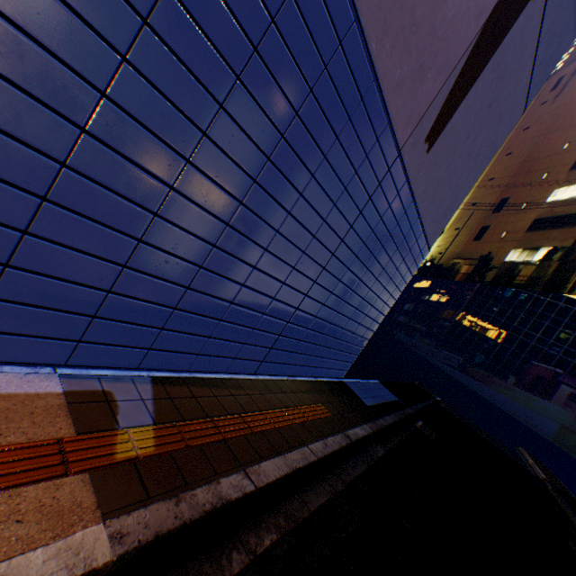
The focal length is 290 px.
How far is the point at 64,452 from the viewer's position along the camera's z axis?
2.04 meters

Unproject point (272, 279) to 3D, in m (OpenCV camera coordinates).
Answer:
(-0.23, -0.12, 4.13)

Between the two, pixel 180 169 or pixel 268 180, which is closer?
pixel 180 169

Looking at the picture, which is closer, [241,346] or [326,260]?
[241,346]

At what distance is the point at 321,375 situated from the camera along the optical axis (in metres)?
7.31

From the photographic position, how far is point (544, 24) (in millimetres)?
6102

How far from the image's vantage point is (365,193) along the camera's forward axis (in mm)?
4668

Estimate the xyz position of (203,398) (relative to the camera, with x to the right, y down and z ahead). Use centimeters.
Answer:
(-105, 138, 361)

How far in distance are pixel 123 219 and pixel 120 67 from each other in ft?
3.49

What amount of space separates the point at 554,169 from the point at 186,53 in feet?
124

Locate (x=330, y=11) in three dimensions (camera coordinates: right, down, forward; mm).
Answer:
(410, -2656, 2764)

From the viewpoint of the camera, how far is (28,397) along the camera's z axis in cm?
225

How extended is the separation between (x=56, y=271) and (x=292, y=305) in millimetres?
3191

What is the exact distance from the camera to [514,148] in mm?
36844

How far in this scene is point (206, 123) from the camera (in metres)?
2.50

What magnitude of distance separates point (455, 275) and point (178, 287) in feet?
115

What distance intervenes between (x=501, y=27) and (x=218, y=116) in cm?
585

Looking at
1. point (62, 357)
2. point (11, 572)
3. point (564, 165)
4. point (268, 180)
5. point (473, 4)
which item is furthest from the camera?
point (564, 165)

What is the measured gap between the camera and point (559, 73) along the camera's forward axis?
1480 inches

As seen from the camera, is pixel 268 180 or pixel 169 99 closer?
pixel 169 99

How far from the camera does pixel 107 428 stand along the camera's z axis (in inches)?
94.9

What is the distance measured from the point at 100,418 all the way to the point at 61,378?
553 millimetres

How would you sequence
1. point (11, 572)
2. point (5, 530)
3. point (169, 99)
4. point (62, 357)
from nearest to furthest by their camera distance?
point (11, 572), point (5, 530), point (169, 99), point (62, 357)
